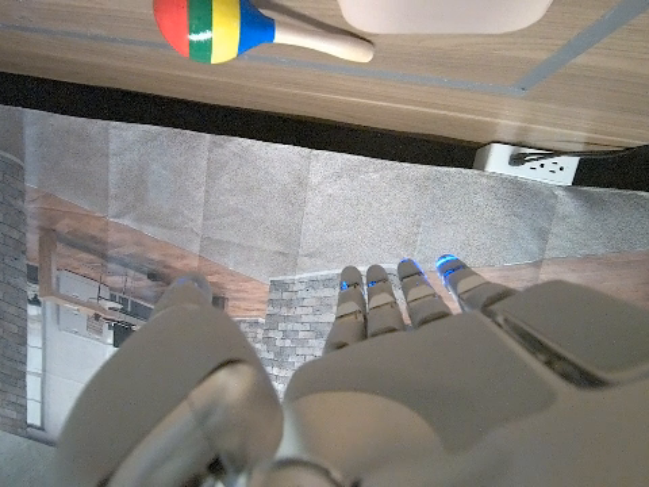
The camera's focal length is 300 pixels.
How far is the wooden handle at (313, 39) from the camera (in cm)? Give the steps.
Actual size: about 9.1 cm
Opposite edges: (275, 30), (371, 53)
Size in the image = sqrt((371 - 275)^2 + (53 - 30)^2) = 99 px
Distance = focal length * actual size / size in the image = 300 * 9.1 / 99 = 27.6 cm
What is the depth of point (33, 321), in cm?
76.1
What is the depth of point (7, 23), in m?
0.414
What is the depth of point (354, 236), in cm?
58.2
